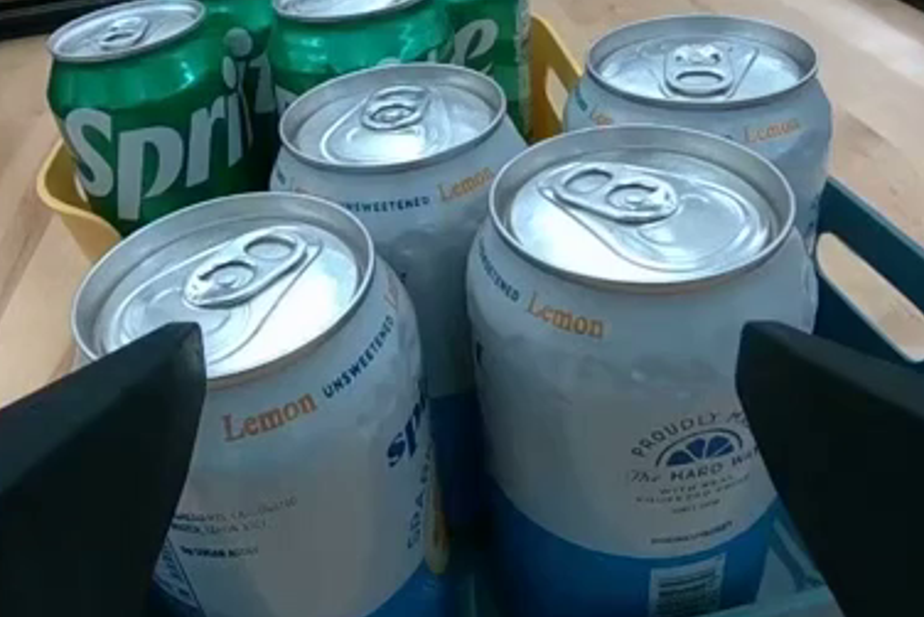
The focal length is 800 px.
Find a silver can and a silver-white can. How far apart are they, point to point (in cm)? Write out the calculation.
Silver can: at (704, 72), depth ≈ 18.9 cm
Silver-white can: at (399, 133), depth ≈ 18.4 cm
Difference in the image plane ≈ 7.4 cm
Depth difference = 18.9 - 18.4 = 0.5 cm
Distance = √(difference in the image plane² + depth difference²) = √(7.4² + 0.5²) = 7.4 cm
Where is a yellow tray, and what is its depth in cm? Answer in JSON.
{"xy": [556, 70], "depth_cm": 32.6}
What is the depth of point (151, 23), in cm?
26.4
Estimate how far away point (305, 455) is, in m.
0.132
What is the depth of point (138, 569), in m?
0.087
